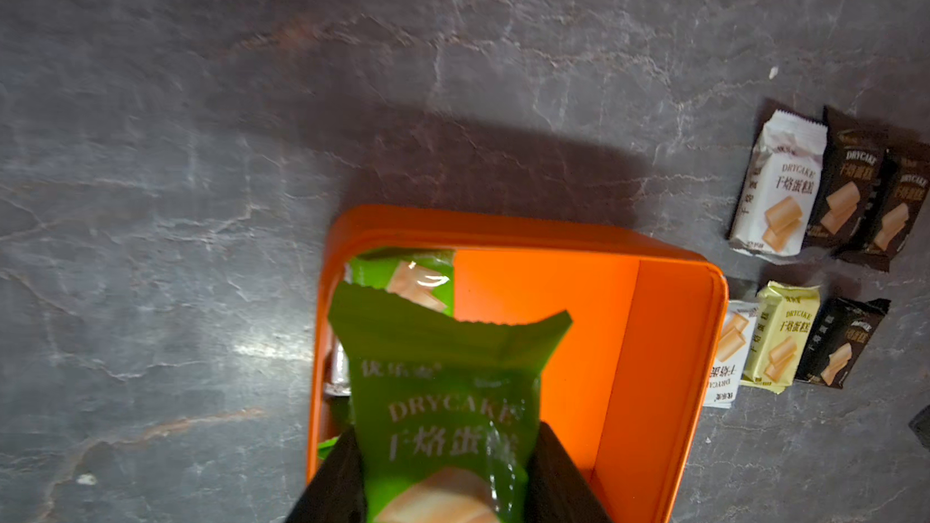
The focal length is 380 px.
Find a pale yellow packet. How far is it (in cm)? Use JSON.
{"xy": [787, 304], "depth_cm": 26.0}
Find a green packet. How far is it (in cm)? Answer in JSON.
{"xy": [444, 376], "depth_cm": 8.0}
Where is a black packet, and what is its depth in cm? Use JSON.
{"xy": [847, 321], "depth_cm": 27.8}
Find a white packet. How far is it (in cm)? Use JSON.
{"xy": [780, 190], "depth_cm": 23.4}
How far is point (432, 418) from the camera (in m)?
0.08
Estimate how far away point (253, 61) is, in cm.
15.9
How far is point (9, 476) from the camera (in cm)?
16.7
